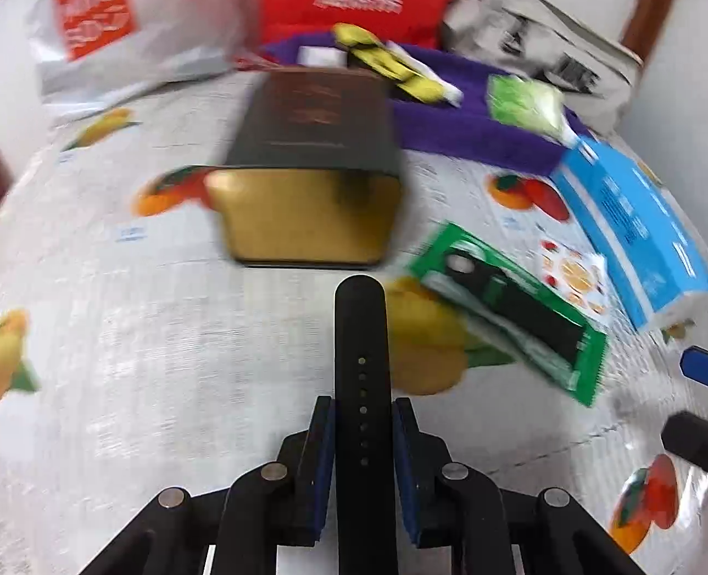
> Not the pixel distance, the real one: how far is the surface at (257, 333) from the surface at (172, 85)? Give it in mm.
338 millimetres
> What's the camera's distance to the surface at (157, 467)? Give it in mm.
104 millimetres
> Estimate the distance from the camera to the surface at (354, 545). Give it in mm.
89 millimetres
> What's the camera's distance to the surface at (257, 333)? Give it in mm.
145 millimetres
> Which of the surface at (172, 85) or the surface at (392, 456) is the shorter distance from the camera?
The surface at (392, 456)
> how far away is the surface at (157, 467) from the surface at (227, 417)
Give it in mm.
38 millimetres
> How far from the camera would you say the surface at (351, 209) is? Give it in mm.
138 millimetres
